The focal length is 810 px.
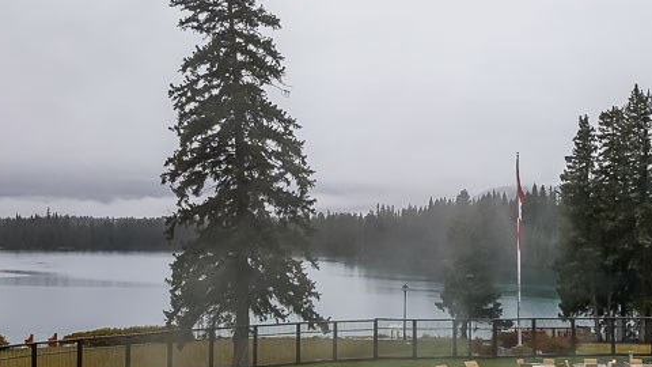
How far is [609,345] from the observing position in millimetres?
33458

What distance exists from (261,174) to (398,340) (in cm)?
842

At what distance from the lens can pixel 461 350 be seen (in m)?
31.1

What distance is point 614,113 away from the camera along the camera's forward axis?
5324cm

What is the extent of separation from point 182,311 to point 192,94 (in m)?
8.10

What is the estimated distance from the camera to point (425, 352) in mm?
30153

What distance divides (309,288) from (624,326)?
1456 cm

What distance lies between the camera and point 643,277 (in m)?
51.2

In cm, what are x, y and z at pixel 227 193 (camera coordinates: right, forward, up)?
(-349, 2934, -37)

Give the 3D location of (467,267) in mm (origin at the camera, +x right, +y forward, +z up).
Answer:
(10296, 58461, -6062)

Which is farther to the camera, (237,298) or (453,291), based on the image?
(453,291)

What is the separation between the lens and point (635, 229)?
50.9m

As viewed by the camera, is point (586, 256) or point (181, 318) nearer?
point (181, 318)

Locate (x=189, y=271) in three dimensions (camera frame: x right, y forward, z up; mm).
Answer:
(-4856, 29380, -3134)

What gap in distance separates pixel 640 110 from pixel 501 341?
2564cm

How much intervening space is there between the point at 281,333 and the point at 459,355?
6.71m

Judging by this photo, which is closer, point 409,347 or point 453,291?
point 409,347

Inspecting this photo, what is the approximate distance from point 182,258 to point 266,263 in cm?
308

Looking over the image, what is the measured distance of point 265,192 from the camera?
2925 centimetres

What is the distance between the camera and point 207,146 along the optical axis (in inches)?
1167

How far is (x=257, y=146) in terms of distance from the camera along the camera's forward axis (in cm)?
2946
